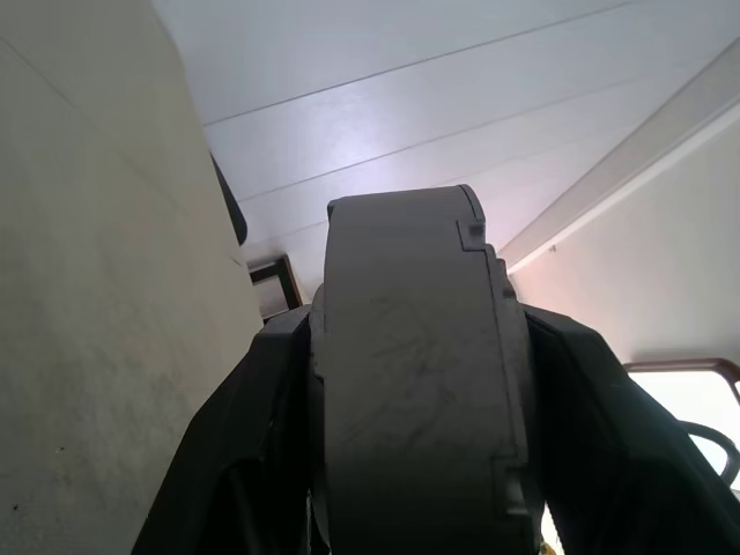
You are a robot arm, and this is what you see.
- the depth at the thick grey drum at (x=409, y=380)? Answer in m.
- About 0.068 m.
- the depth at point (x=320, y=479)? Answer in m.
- About 0.070 m.
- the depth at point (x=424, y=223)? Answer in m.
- About 0.088 m.
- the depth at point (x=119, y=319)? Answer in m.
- About 0.240 m.
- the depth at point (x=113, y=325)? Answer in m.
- About 0.232 m.
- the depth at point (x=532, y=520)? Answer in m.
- About 0.062 m.
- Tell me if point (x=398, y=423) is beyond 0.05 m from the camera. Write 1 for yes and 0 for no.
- 1
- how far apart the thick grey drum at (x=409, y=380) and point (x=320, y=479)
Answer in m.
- About 0.021 m.
